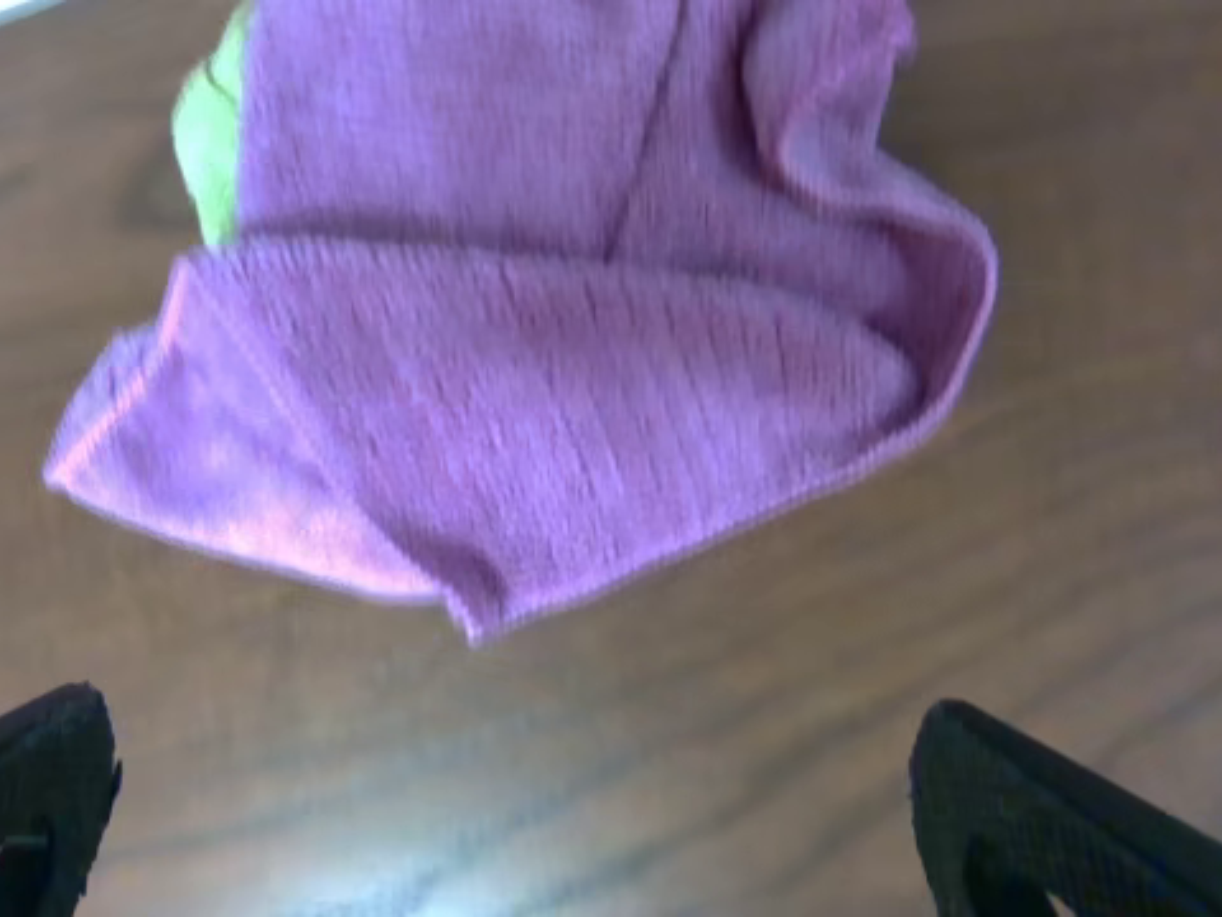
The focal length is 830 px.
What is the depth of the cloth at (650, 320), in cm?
19.9
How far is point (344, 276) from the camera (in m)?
0.178
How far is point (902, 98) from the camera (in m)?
0.241
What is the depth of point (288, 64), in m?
0.194
